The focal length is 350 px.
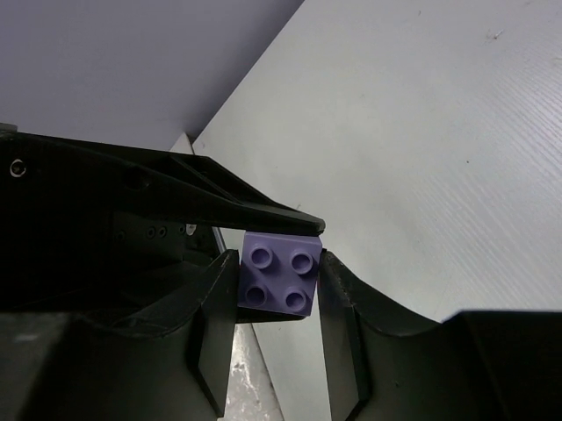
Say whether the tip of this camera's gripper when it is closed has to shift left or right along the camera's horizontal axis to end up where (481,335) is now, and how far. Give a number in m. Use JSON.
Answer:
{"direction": "right", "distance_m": 0.019}

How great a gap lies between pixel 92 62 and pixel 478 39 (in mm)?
531

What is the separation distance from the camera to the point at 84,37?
1.664 ft

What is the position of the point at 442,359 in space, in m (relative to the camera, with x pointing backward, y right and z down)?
(-0.038, 0.018, 0.017)

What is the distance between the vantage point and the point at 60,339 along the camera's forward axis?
0.04 metres

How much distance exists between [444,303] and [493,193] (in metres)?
0.11

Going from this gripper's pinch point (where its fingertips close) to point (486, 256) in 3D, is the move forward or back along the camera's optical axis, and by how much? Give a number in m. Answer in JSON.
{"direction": "forward", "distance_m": 0.141}

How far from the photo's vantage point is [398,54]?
1.278ft

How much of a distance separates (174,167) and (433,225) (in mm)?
257

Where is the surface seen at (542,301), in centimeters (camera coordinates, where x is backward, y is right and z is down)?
(-25.9, 20.1, 7.0)

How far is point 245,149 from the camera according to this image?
543mm

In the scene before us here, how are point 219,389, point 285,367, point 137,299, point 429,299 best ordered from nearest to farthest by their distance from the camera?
point 219,389 → point 137,299 → point 429,299 → point 285,367

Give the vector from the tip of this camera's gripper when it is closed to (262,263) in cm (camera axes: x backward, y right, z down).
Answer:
(1.0, -0.6, 0.1)

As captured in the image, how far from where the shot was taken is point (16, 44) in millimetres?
479

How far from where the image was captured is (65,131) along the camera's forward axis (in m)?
0.61

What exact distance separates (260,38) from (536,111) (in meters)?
0.45

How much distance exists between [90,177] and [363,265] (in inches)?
11.86

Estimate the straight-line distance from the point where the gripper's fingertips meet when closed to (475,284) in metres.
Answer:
0.22

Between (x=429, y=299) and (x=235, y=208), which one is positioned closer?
(x=235, y=208)

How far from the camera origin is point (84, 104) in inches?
22.95

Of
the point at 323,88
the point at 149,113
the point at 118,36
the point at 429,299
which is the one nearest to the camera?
the point at 429,299

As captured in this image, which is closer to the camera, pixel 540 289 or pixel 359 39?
pixel 540 289

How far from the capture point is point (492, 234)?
11.45 inches

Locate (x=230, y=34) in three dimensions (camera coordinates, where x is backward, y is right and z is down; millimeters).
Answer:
(-579, -80, -294)

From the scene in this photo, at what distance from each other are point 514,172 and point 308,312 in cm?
25.0

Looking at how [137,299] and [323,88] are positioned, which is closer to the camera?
[137,299]

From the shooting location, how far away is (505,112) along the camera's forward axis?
0.994ft
